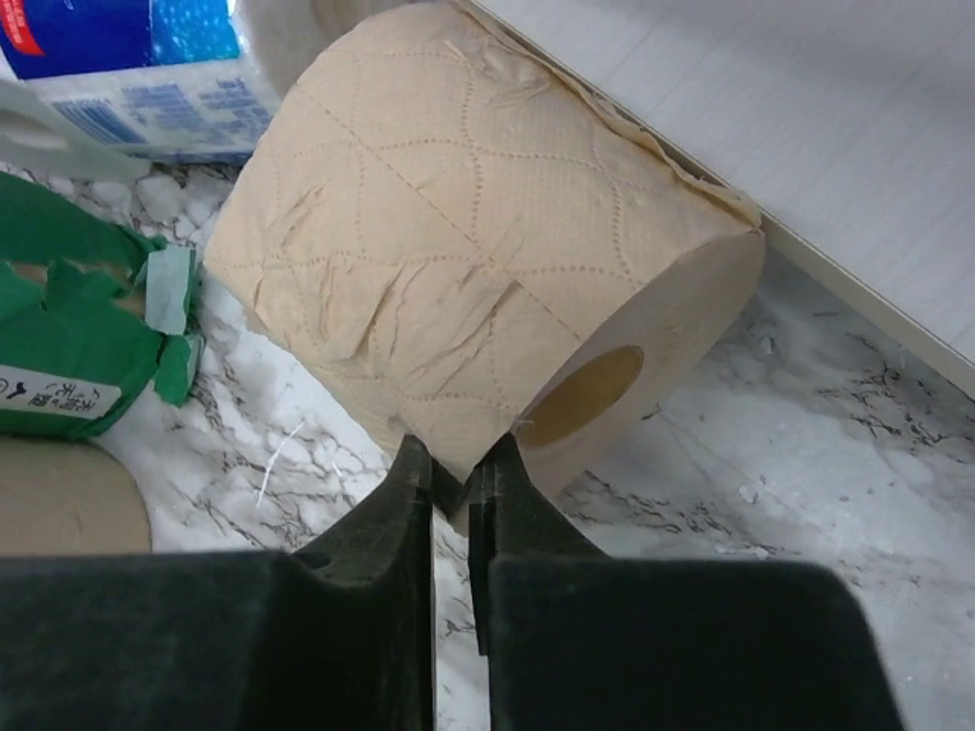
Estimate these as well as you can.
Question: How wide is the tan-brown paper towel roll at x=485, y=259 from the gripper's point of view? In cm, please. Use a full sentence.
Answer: The real width of the tan-brown paper towel roll at x=485, y=259 is roughly 12.4 centimeters.

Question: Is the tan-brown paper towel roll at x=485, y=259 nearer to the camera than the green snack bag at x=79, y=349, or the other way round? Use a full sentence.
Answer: Checking the green snack bag at x=79, y=349 against the tan-brown paper towel roll at x=485, y=259, the one with less depth is the tan-brown paper towel roll.

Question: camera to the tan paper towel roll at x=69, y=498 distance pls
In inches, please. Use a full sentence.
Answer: The z-distance from the camera to the tan paper towel roll at x=69, y=498 is 9.5 inches.

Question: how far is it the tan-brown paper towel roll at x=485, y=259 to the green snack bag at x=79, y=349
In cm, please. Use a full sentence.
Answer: The segment joining the tan-brown paper towel roll at x=485, y=259 and the green snack bag at x=79, y=349 has a length of 21.4 centimeters.

